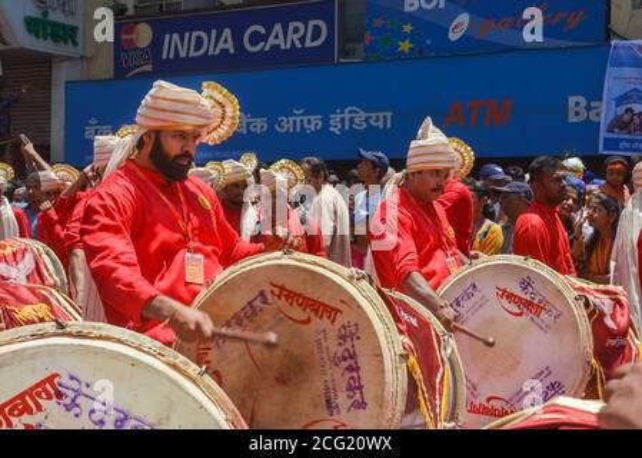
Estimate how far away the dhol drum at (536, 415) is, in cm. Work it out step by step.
Opposite edges: (483, 427), (599, 426)
Physical size ~ 22.2 cm
Apparent size = sqrt((599 - 483)**2 + (427 - 426)**2) = 116 px
Focal length ~ 1110 px
Distance = focal length * physical size / apparent size = 1110 * 22.2 / 116 = 212.4 cm
